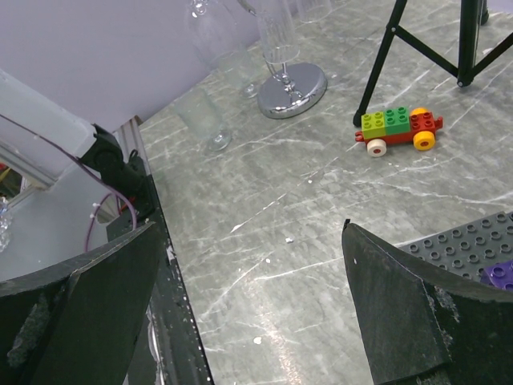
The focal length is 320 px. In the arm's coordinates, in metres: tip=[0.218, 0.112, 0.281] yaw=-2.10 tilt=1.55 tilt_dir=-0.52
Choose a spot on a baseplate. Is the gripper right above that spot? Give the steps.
Baseplate: pixel (478, 245)
Where the gripper would land: (356, 350)
Offset right in the image ≈ 0.150 m
Offset up in the image ≈ 0.089 m
Image right, in the arm's axes = (cos(yaw), sin(yaw)) = (cos(-2.10), sin(-2.10)) = (-0.505, -0.863)
Image up, in the arm's axes = (-sin(yaw), cos(yaw)) = (0.863, -0.505)
Move = offset right × image right + offset up × image up = 0.150 × (-0.505, -0.863) + 0.089 × (0.863, -0.505) = (0.001, -0.174) m
Goal = tip + move = (0.218, 0.112) + (0.001, -0.174) = (0.219, -0.062) m
Length of the move = √(0.001² + (-0.174)²) = 0.174 m
Lined up (within 0.02 m)? 0.174 ≥ 0.02, so no
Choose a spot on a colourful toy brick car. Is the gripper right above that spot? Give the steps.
Colourful toy brick car: pixel (389, 127)
Where the gripper would land: (356, 350)
Offset right in the image ≈ 0.101 m
Offset up in the image ≈ 0.270 m
Image right, in the arm's axes = (cos(yaw), sin(yaw)) = (cos(-2.10), sin(-2.10)) = (-0.505, -0.863)
Image up, in the arm's axes = (-sin(yaw), cos(yaw)) = (0.863, -0.505)
Move = offset right × image right + offset up × image up = 0.101 × (-0.505, -0.863) + 0.270 × (0.863, -0.505) = (0.182, -0.224) m
Goal = tip + move = (0.218, 0.112) + (0.182, -0.224) = (0.400, -0.112) m
Length of the move = √(0.182² + (-0.224)²) = 0.289 m
Lined up (within 0.02 m)? 0.289 ≥ 0.02, so no
